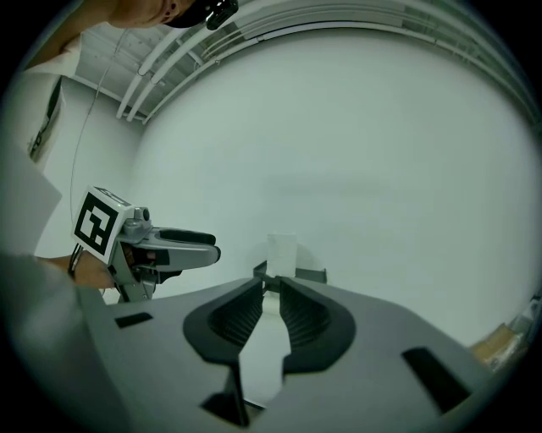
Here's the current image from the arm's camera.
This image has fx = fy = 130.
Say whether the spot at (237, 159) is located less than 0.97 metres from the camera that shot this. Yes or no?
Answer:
Yes
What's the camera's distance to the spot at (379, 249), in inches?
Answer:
About 10.5 inches
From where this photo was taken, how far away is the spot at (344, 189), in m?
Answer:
About 0.312 metres
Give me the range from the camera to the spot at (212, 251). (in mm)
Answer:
About 146 millimetres
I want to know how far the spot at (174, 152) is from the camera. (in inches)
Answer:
About 25.3 inches
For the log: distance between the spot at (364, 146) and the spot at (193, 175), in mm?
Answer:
About 674 millimetres
